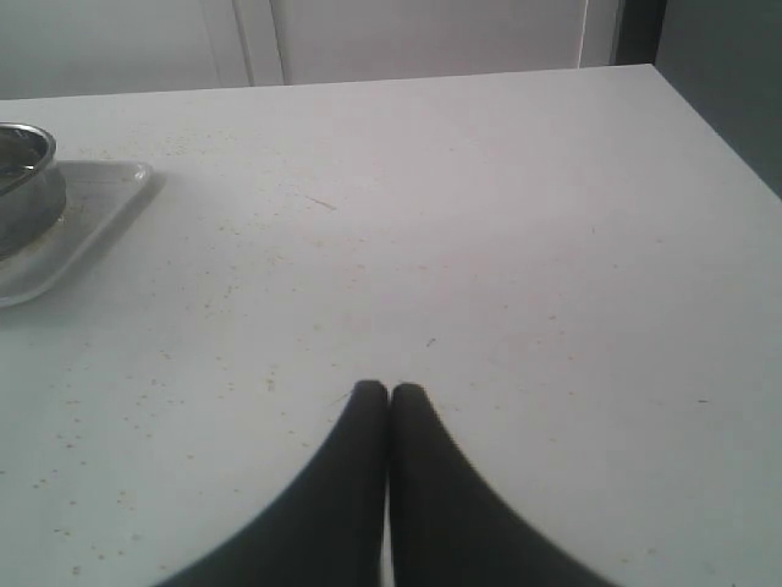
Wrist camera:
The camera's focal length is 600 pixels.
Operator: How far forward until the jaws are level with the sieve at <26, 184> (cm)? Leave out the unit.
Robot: 32.9
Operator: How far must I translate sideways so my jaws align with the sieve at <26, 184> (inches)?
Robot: 10.0 to the left
